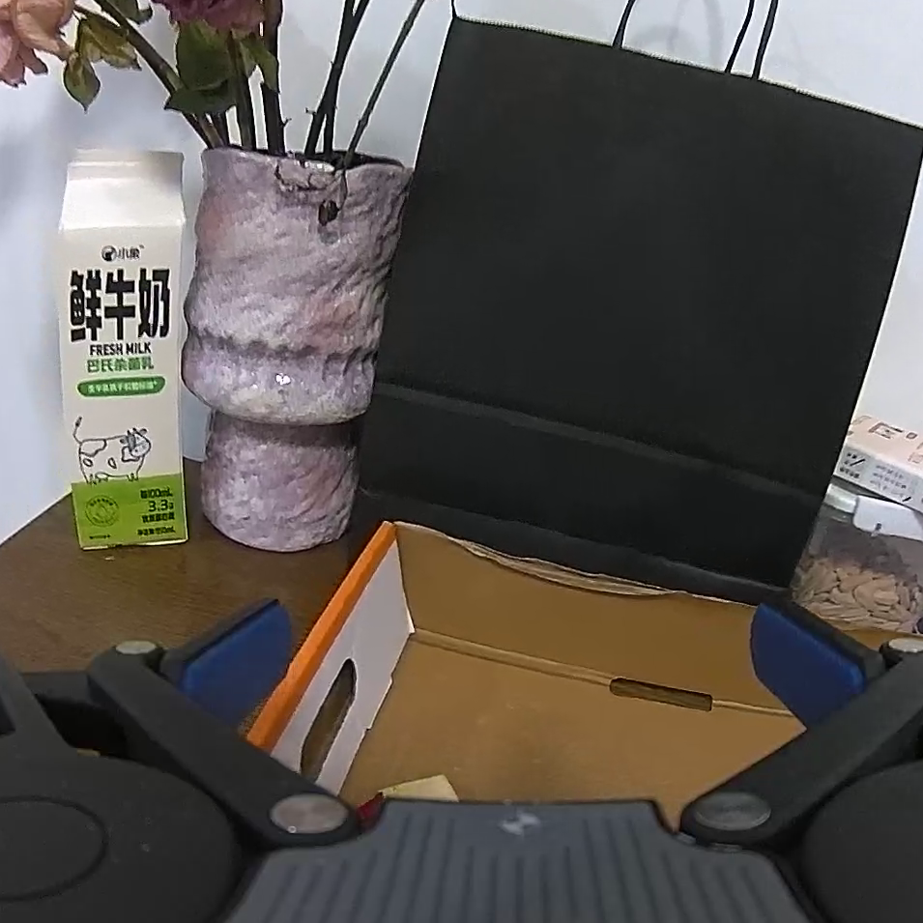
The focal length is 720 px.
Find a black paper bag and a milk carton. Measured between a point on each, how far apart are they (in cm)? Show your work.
Black paper bag: pixel (641, 276), depth ~ 35.4 cm
Milk carton: pixel (120, 224), depth ~ 33.0 cm
Difference across the image ~ 27.5 cm
Depth difference = 35.4 - 33.0 = 2.4 cm
Distance = sqrt(difference across the image**2 + depth difference**2) = sqrt(27.5**2 + 2.4**2) = 27.6 cm
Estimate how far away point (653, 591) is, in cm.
35.4
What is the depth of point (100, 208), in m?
0.33
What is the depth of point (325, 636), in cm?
27.0
